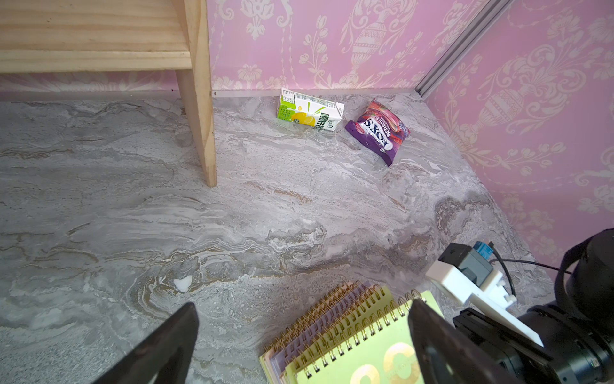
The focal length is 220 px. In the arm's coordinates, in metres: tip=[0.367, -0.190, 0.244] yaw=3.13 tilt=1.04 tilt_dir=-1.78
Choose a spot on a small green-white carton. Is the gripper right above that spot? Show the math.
Small green-white carton: at (316, 112)
Going straight down, the gripper lands at: (249, 320)
Error right in the picture ~ 0.088 m
Error up in the picture ~ 0.349 m
Picture right, in the arm's axes = (cos(yaw), sin(yaw)) = (cos(3.13), sin(3.13)) = (-1.000, 0.012)
Picture up, in the arm's axes = (-sin(yaw), cos(yaw)) = (-0.012, -1.000)
Move = error right * picture right + error up * picture up = 0.088 * (-1.000, 0.012) + 0.349 * (-0.012, -1.000) = (-0.092, -0.348) m
Target = tip + move = (0.367, -0.190) + (-0.092, -0.348) = (0.275, -0.538) m
Distance to move = sqrt((-0.092)**2 + (-0.348)**2) = 0.360 m
Lined up (within 0.02 m)? 0.360 >= 0.02, so no
